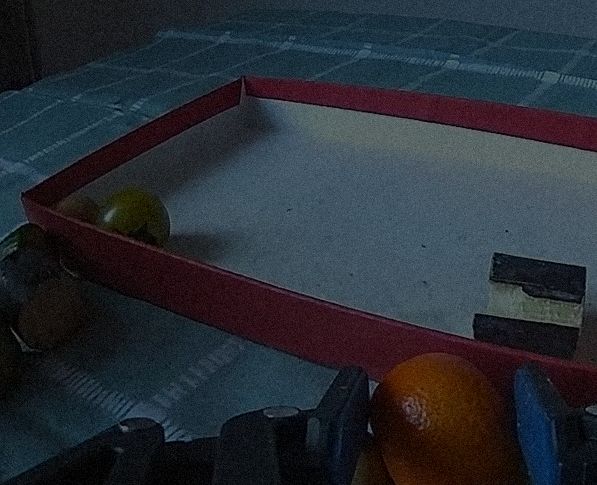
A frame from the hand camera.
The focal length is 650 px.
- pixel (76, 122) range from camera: 0.489 meters.
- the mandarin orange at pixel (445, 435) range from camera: 0.145 meters.
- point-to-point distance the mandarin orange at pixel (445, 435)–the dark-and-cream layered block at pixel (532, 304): 0.072 meters.
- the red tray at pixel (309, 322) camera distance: 0.213 meters.
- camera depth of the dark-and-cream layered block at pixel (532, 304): 0.199 meters.
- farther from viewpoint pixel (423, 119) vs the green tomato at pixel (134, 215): Pixel (423, 119).
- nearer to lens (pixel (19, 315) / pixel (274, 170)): Pixel (19, 315).
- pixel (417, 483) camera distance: 0.148 meters.
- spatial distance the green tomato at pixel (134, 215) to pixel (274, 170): 0.108 meters.
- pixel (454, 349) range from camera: 0.183 meters.
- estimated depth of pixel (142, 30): 1.095 meters.
